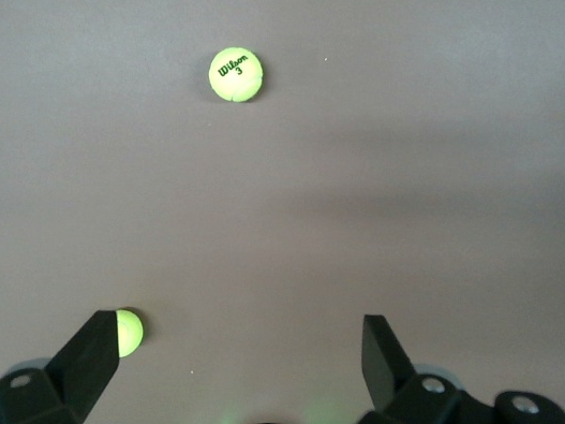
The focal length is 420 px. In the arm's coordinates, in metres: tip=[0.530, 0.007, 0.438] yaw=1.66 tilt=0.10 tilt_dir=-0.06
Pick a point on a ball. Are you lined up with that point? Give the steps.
Ball: pixel (236, 73)
Going straight down, the gripper lands at: (264, 167)
Gap right in the image ≈ -0.032 m
Gap up in the image ≈ 0.128 m
Image right, in the arm's axes = (cos(yaw), sin(yaw)) = (cos(1.66), sin(1.66)) = (-0.089, 0.996)
Image up, in the arm's axes = (-sin(yaw), cos(yaw)) = (-0.996, -0.089)
Move = gap right · image right + gap up · image up = -0.032 · (-0.089, 0.996) + 0.128 · (-0.996, -0.089) = (-0.125, -0.043) m
New position = tip + move = (0.530, 0.007) + (-0.125, -0.043) = (0.405, -0.036) m
Length of the move = √((-0.125)² + (-0.043)²) = 0.132 m
Lined up (within 0.02 m)? 0.132 ≥ 0.02, so no
